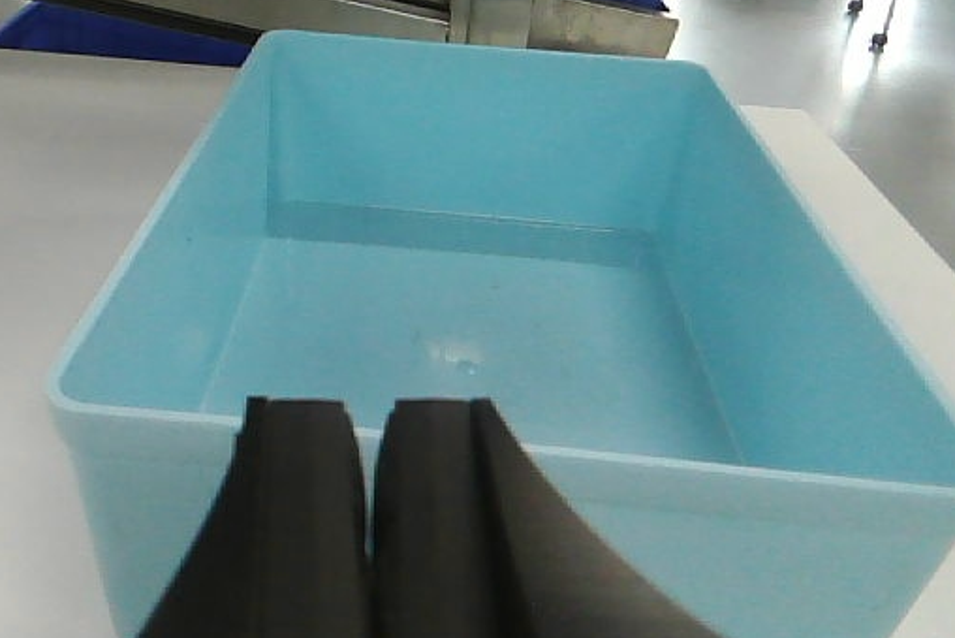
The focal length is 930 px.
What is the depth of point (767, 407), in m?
0.353
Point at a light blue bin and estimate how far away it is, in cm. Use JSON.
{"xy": [561, 236], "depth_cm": 53.1}
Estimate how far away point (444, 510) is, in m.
0.095
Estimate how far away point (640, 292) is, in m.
0.483
